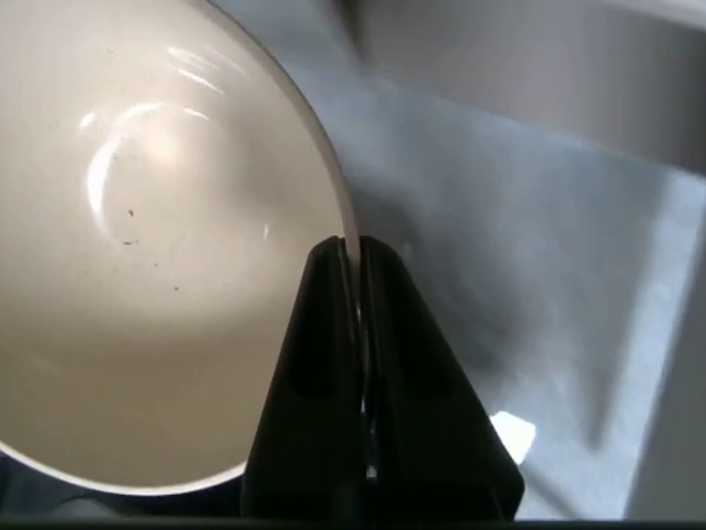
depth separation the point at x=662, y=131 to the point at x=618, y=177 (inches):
5.0
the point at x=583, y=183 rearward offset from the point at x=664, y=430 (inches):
4.8
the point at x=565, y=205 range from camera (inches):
25.4
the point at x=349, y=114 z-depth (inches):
26.6
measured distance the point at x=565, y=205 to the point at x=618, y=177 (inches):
2.7
